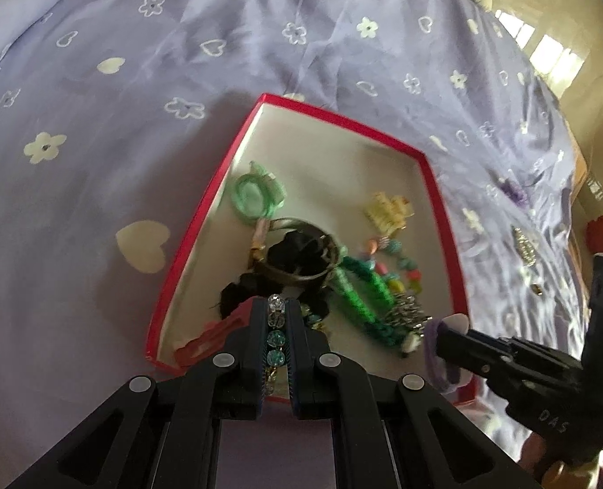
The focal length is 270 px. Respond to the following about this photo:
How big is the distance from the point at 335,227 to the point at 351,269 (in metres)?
0.043

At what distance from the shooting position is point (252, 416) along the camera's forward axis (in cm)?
6.4

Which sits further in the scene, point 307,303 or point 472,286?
point 472,286

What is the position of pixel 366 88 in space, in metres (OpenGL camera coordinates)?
(0.109, 0.246, -0.372)

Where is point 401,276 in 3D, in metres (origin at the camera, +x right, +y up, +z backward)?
(0.084, -0.027, -0.217)

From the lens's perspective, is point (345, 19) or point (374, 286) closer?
point (374, 286)

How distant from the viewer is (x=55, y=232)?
12.4 cm

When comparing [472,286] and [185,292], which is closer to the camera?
[185,292]

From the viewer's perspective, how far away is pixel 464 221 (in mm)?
307

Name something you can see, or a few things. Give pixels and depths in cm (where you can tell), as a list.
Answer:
- red-rimmed box (217, 178): 17.9 cm
- green ring (254, 194)
- pearl bracelet (525, 244)
- purple hair tie (435, 359)
- purple flower (514, 192)

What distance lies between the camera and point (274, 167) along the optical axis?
0.785 ft

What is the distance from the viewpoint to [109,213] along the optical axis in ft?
0.489

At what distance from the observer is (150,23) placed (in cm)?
25.4

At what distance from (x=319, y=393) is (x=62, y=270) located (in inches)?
6.22

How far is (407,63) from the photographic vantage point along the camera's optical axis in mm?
418

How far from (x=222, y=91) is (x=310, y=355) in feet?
0.975

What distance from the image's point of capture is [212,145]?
0.719ft

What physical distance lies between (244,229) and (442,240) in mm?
185
